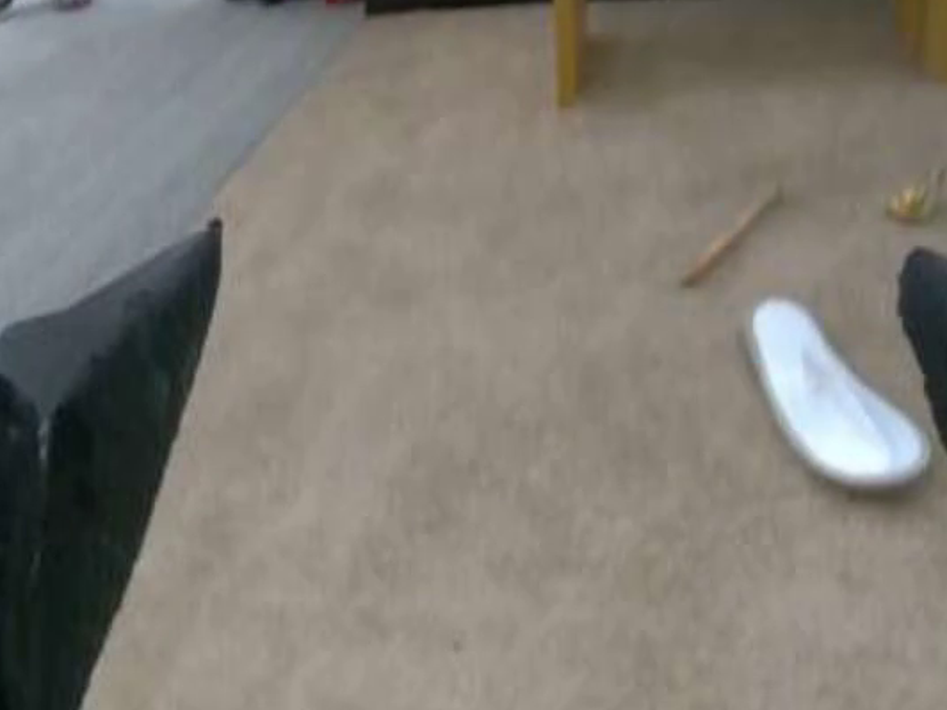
Give the pixel coordinates of the wooden stick.
Answer: (732, 233)
